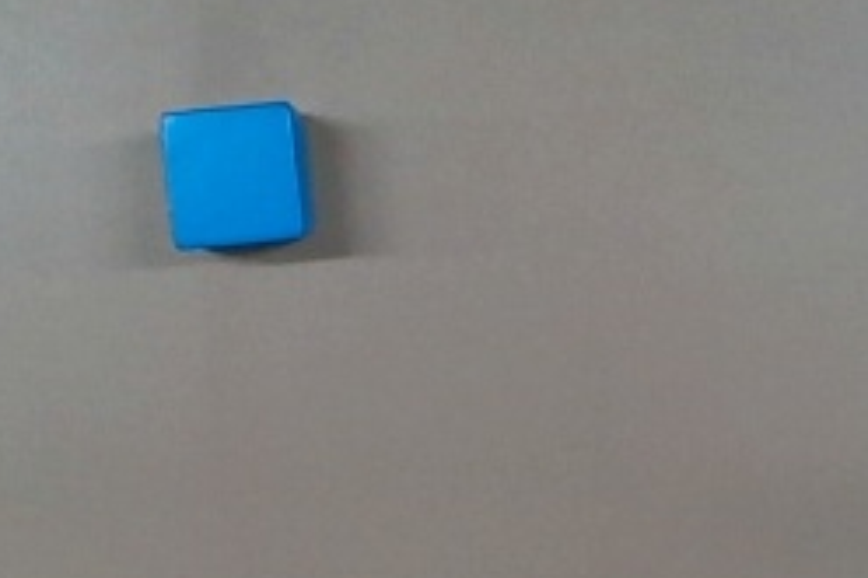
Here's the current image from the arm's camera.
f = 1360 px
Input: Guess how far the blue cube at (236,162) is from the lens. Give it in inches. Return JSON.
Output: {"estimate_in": 19}
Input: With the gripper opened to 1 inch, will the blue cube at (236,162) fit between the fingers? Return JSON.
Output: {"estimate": false}
